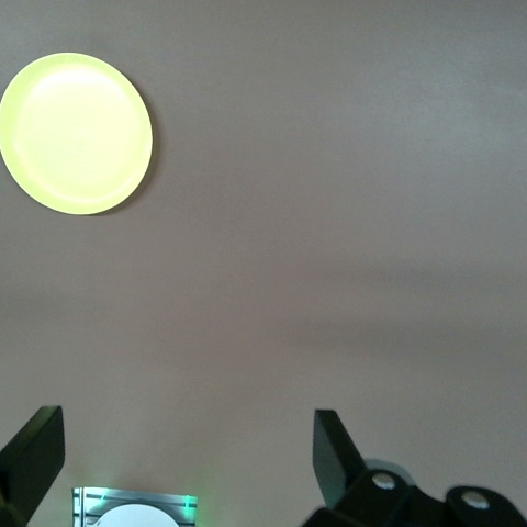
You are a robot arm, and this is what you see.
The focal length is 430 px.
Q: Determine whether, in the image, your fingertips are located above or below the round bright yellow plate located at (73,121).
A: Below.
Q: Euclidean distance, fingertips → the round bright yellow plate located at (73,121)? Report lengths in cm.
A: Approximately 44.9 cm.
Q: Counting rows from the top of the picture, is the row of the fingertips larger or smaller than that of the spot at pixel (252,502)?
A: Smaller.
